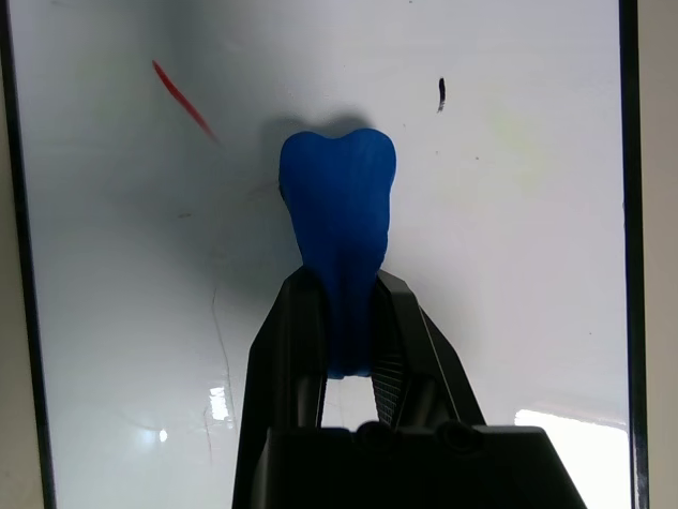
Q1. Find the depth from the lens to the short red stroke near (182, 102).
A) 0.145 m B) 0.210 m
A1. A)

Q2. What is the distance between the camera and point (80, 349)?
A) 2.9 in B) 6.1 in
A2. B)

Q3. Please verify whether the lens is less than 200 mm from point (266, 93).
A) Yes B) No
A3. A)

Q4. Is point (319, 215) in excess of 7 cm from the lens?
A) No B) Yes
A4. B)

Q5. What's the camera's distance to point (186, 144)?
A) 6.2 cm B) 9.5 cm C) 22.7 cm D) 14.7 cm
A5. D)

